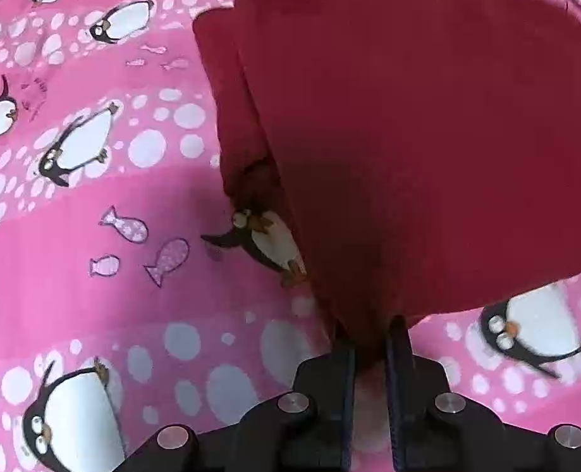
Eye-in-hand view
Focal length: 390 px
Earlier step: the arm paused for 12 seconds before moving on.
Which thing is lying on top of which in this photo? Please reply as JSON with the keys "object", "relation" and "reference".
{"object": "dark red cloth", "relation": "on", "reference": "pink penguin-patterned fabric"}

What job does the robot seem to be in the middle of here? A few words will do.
Handling or folding cloth

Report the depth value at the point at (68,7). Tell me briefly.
It's about 9.8 inches away.

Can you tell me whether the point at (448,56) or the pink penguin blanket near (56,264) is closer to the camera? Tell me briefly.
The pink penguin blanket near (56,264) is in front.

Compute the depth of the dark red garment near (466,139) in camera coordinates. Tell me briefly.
The dark red garment near (466,139) sits about 6.0 inches away.

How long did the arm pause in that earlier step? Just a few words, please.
12 seconds

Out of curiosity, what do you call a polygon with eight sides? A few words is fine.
An octagon

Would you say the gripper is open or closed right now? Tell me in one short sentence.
The gripper is nearly closed, with its fingers close together.

